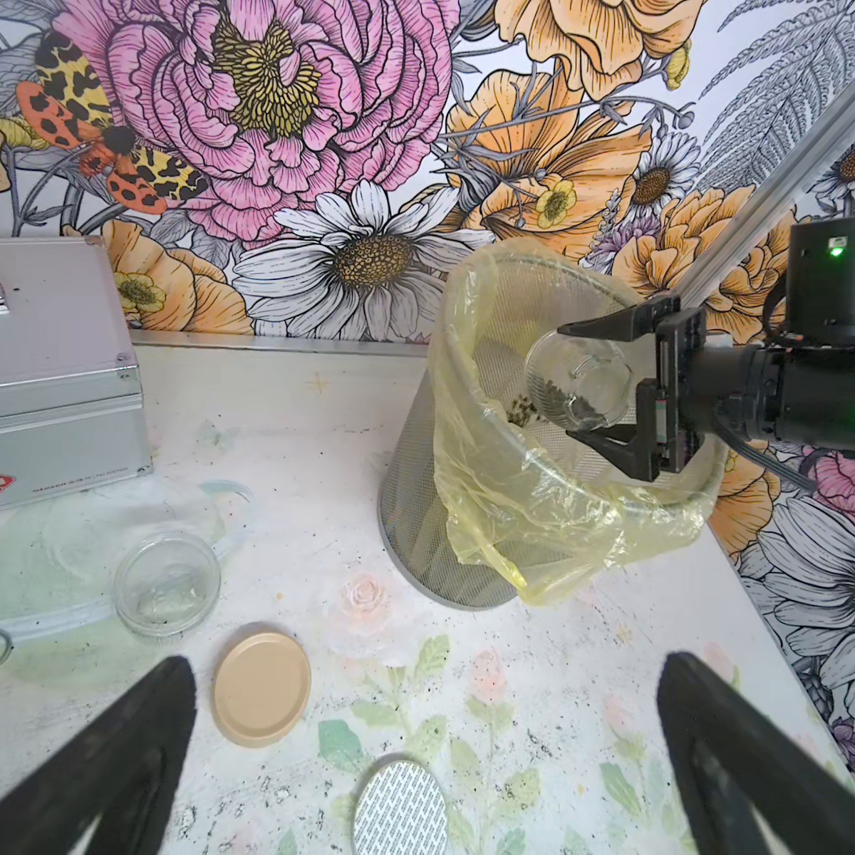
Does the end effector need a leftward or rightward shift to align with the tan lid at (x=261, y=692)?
left
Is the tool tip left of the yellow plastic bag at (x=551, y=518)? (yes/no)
yes
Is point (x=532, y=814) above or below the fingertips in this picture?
below
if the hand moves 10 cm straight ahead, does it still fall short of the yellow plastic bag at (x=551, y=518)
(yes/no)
yes
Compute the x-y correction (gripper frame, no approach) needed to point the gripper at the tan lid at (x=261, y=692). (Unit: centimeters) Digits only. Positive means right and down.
[-14.9, 29.8]
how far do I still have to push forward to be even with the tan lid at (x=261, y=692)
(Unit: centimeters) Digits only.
20.4
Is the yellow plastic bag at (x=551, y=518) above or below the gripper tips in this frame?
above
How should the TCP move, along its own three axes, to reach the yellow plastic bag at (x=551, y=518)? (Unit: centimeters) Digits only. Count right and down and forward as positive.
[7.9, 11.6, 19.6]
